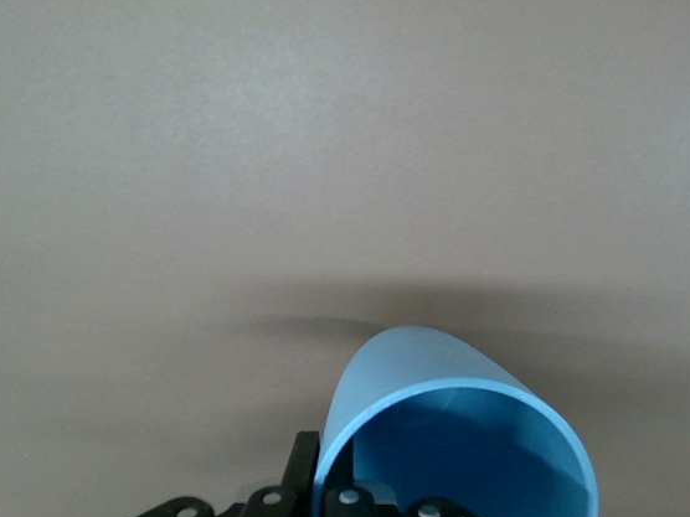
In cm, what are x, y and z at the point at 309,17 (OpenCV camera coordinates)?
(-1.6, -11.1, 22.6)

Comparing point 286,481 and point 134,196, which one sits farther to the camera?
point 134,196

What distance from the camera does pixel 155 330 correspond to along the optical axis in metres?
0.250

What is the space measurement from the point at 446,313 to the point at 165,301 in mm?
144

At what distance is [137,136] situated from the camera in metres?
0.236

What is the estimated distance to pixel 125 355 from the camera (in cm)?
25.2

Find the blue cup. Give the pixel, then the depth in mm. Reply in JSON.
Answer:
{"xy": [461, 472], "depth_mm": 182}

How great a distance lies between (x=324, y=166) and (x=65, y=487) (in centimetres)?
22.9

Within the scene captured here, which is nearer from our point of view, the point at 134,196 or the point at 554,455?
the point at 554,455

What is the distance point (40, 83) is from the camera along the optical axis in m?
0.233

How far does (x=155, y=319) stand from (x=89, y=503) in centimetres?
11.8

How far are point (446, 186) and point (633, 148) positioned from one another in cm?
9.2

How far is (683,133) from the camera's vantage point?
228mm

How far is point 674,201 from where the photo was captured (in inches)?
9.18

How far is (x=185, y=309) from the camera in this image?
248mm

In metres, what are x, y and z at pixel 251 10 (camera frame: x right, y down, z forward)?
(-0.043, -0.114, 0.226)

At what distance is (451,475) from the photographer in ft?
0.602

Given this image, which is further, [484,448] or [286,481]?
[484,448]
